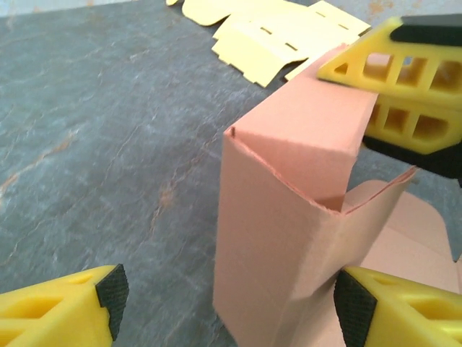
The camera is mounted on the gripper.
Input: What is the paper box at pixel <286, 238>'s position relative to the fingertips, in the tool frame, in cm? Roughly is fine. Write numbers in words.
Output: right: two centimetres, up: two centimetres and back: one centimetre
